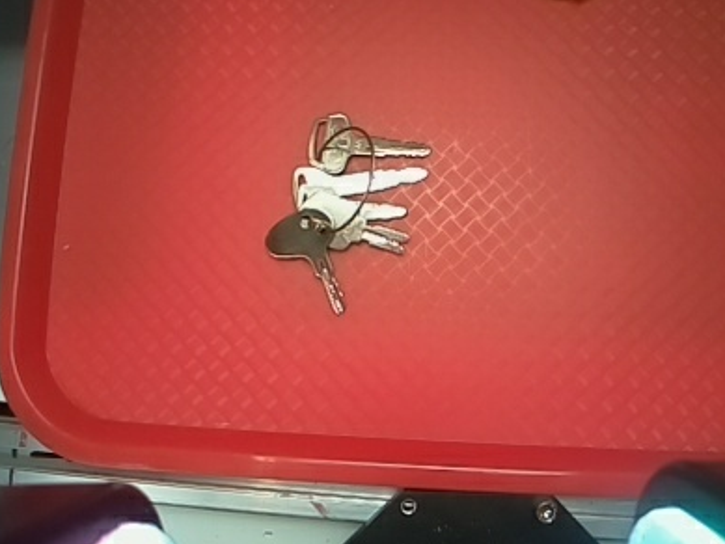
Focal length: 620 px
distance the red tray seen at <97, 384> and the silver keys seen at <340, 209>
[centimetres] roughly 14.1 centimeters
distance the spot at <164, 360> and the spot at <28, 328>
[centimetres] roughly 6.6 centimeters
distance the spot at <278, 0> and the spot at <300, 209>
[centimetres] roughly 10.7 centimeters
